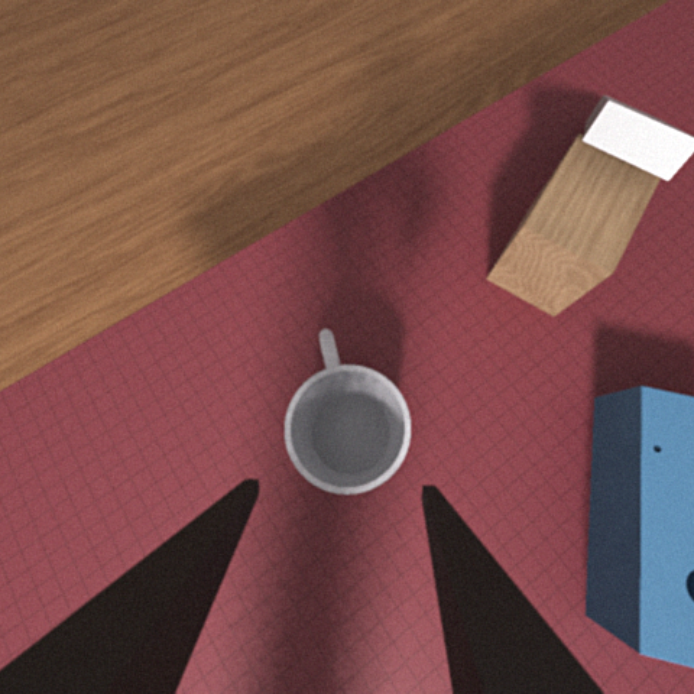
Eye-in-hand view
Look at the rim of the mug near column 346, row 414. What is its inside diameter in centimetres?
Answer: 6.9 centimetres
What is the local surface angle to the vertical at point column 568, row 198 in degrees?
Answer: 90°
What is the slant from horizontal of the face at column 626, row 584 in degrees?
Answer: 90°
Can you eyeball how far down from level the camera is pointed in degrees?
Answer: 73°
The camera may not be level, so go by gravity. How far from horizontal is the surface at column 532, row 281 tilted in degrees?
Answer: 90°
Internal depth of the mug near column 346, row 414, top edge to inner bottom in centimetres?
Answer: 6.1 centimetres
